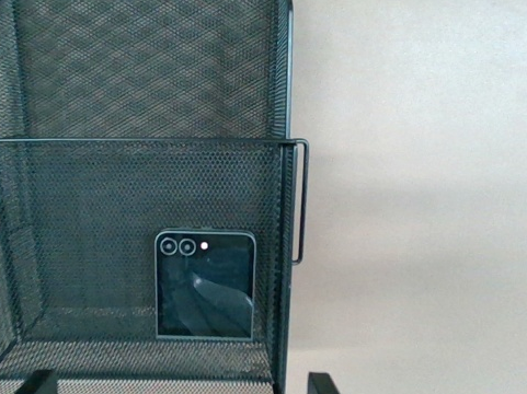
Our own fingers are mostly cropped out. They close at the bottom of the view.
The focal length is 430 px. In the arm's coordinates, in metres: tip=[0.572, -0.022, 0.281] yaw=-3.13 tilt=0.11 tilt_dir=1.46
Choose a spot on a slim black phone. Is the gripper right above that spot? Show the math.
Slim black phone: pixel (205, 267)
Where the gripper would land: (199, 268)
Gap right in the picture ≈ 0.005 m
Gap up in the picture ≈ 0.001 m
Picture right, in the arm's axes = (cos(yaw), sin(yaw)) = (cos(-3.13), sin(-3.13)) = (-1.000, -0.012)
Picture up, in the arm's axes = (-sin(yaw), cos(yaw)) = (0.012, -1.000)
Move = gap right * picture right + gap up * picture up = 0.005 * (-1.000, -0.012) + 0.001 * (0.012, -1.000) = (-0.005, -0.001) m
New position = tip + move = (0.572, -0.022) + (-0.005, -0.001) = (0.567, -0.023) m
Length of the move = sqrt((-0.005)^2 + (-0.001)^2) = 0.005 m
Lined up (within 0.02 m)? 0.005 < 0.02, so yes
